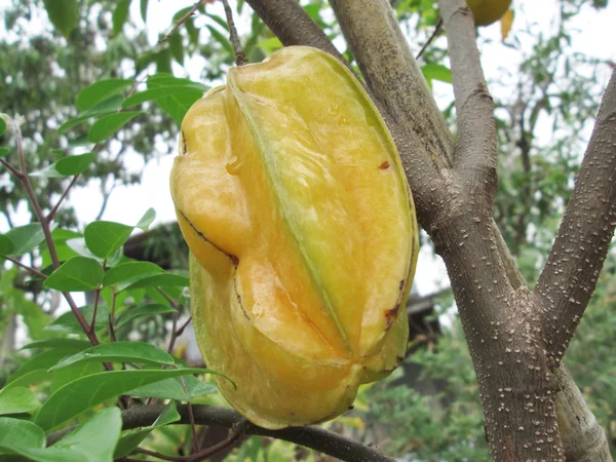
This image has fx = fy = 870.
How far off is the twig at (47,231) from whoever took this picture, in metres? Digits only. 0.328
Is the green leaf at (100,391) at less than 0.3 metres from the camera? Yes
